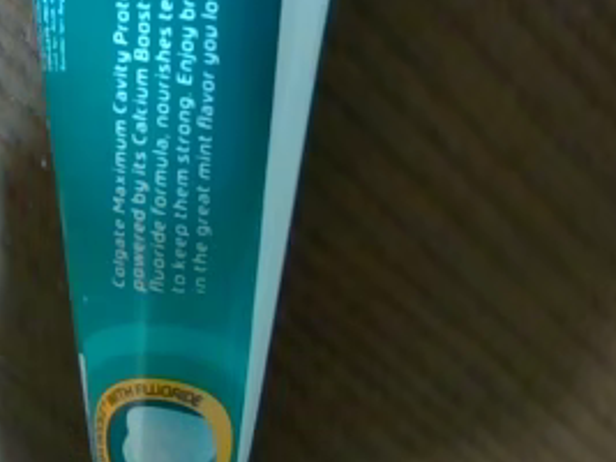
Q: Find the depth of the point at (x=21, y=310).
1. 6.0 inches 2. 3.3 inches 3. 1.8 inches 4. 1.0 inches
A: 2
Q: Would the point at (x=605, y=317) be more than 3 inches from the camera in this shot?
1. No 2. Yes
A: 2
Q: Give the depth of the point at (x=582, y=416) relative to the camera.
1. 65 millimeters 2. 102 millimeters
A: 2
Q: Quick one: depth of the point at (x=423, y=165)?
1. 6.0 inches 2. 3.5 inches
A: 2
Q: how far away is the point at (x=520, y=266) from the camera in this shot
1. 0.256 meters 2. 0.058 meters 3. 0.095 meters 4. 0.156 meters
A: 3
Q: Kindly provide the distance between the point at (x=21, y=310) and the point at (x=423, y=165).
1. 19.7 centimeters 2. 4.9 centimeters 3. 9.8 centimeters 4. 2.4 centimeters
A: 2
